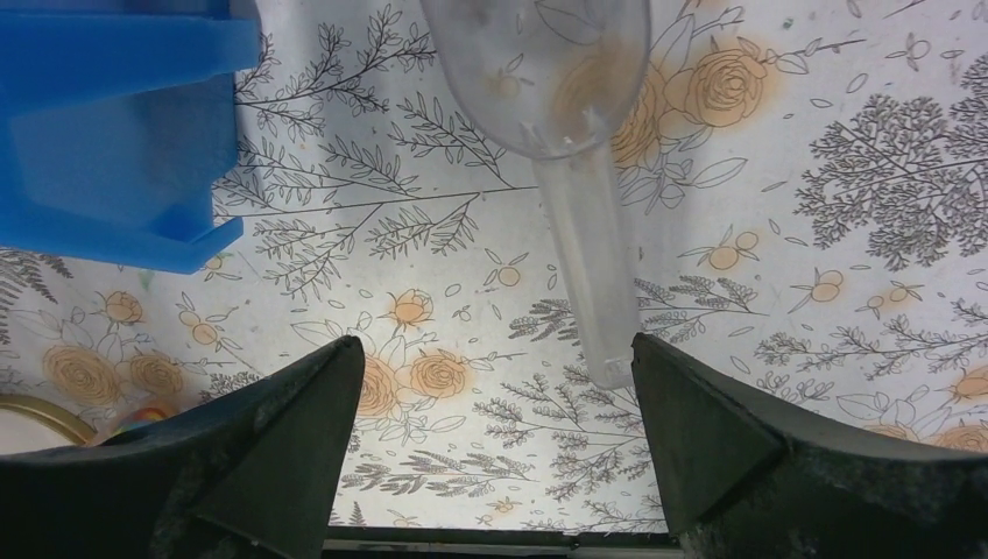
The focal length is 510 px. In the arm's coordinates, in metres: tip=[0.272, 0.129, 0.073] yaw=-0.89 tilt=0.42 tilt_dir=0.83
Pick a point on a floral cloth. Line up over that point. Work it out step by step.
Floral cloth: at (801, 140)
Spot straight below the gripper: (508, 253)
Offset right in the image ≈ 0.108 m
Offset up in the image ≈ 0.048 m
Image right, in the arm's axes = (cos(yaw), sin(yaw)) = (cos(-0.89), sin(-0.89)) = (0.629, -0.777)
Image up, in the arm's axes = (-sin(yaw), cos(yaw)) = (0.777, 0.629)
Move = offset right × image right + offset up × image up = 0.108 × (0.629, -0.777) + 0.048 × (0.777, 0.629) = (0.105, -0.054) m
New position = tip + move = (0.272, 0.129) + (0.105, -0.054) = (0.377, 0.075) m
Distance to move = √(0.105² + (-0.054)²) = 0.118 m
Already lined up (within 0.02 m)? 0.118 ≥ 0.02, so no
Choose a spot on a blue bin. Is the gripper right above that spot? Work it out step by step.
Blue bin: at (118, 127)
Spot straight below the gripper: (508, 253)
Offset right in the image ≈ -0.096 m
Offset up in the image ≈ 0.063 m
Image right, in the arm's axes = (cos(yaw), sin(yaw)) = (cos(-0.89), sin(-0.89)) = (0.629, -0.777)
Image up, in the arm's axes = (-sin(yaw), cos(yaw)) = (0.777, 0.629)
Move = offset right × image right + offset up × image up = -0.096 × (0.629, -0.777) + 0.063 × (0.777, 0.629) = (-0.011, 0.114) m
New position = tip + move = (0.272, 0.129) + (-0.011, 0.114) = (0.261, 0.243) m
Distance to move = √((-0.011)² + 0.114²) = 0.115 m
Lined up (within 0.02 m)? 0.115 ≥ 0.02, so no
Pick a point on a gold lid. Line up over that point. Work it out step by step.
Gold lid: at (35, 408)
Spot straight below the gripper: (508, 253)
Offset right in the image ≈ -0.254 m
Offset up in the image ≈ -0.093 m
Image right, in the arm's axes = (cos(yaw), sin(yaw)) = (cos(-0.89), sin(-0.89)) = (0.629, -0.777)
Image up, in the arm's axes = (-sin(yaw), cos(yaw)) = (0.777, 0.629)
Move = offset right × image right + offset up × image up = -0.254 × (0.629, -0.777) + (-0.093) × (0.777, 0.629) = (-0.232, 0.139) m
New position = tip + move = (0.272, 0.129) + (-0.232, 0.139) = (0.040, 0.268) m
Distance to move = √((-0.232)² + 0.139²) = 0.270 m
Already lined up (within 0.02 m)? 0.270 ≥ 0.02, so no
